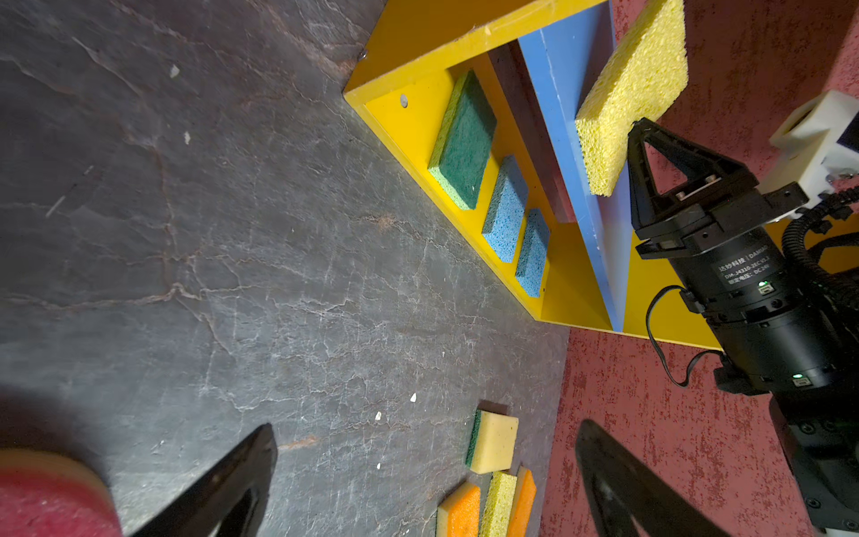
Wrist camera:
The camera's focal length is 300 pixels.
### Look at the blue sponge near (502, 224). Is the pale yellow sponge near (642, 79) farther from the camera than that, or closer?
closer

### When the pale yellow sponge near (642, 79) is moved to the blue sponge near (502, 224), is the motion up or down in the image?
down

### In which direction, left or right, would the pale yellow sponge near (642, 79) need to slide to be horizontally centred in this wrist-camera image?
left

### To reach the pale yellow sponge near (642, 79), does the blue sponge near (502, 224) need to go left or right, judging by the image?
right

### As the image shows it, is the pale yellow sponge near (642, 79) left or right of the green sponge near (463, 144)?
right

